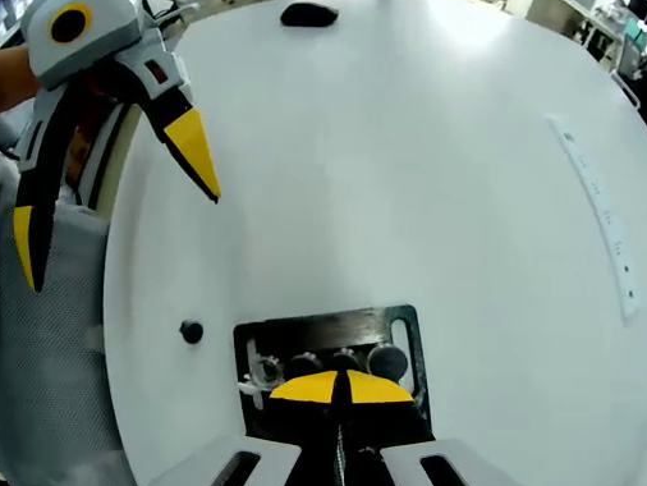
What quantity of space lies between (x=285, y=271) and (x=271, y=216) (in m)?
0.050

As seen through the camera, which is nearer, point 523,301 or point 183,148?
point 183,148

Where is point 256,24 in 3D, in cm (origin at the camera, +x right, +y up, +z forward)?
(-12.6, 39.2, 36.2)

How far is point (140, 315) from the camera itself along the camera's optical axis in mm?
204

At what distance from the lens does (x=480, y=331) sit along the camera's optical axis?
0.599ft

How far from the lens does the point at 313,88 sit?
0.280 meters

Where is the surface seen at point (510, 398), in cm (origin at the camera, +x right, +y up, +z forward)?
(15.5, -13.0, 16.0)

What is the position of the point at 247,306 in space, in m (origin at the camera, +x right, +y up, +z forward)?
(-0.059, -0.049, 0.202)

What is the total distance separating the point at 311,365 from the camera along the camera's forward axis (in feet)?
0.418

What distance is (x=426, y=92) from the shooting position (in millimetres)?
271

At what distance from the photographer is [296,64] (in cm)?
30.1

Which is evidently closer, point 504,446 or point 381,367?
point 381,367

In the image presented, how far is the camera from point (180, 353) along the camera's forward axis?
0.192m

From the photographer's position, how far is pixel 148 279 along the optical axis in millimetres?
215

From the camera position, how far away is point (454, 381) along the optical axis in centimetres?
17.2

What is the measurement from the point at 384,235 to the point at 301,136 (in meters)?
0.129

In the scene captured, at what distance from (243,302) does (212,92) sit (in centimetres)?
27.1

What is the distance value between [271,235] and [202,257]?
64 millimetres

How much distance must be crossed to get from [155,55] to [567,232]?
0.384 metres

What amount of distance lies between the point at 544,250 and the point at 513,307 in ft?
0.238
